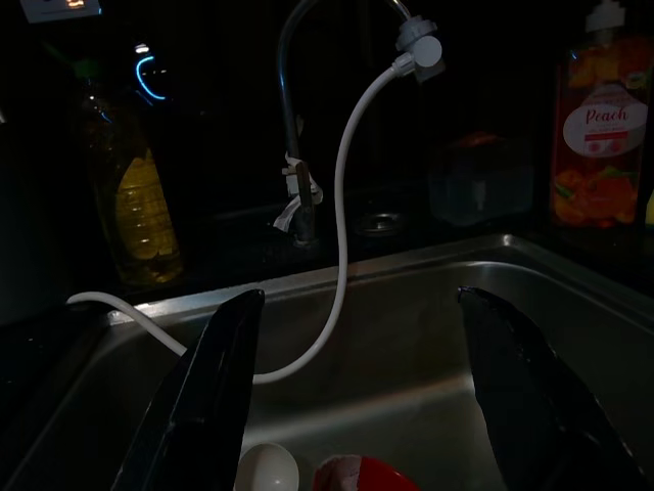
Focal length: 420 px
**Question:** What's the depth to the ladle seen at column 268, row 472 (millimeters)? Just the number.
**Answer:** 438

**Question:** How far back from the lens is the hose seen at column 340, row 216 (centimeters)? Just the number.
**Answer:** 47.8

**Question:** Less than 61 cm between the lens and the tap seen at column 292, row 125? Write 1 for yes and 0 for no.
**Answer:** 1

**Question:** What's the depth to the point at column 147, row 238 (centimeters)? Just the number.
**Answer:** 48.8

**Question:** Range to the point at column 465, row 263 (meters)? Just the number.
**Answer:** 0.498

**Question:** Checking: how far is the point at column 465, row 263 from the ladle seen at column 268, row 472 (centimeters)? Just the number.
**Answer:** 32.8

